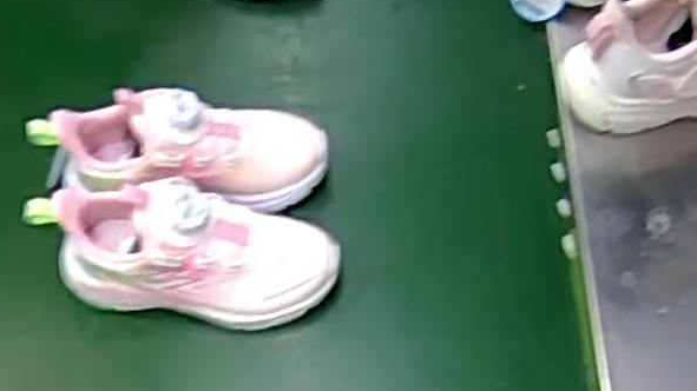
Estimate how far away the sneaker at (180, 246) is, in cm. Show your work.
Opposite edges: (24, 222), (340, 272)
True span across the view ≈ 22.4 cm
Span in pixels = √((340 − 24)² + (272 − 222)²) = 320 px
Focal length ≈ 910 px
Distance = focal length × true span / span in pixels = 910 × 22.4 / 320 = 63.7 cm
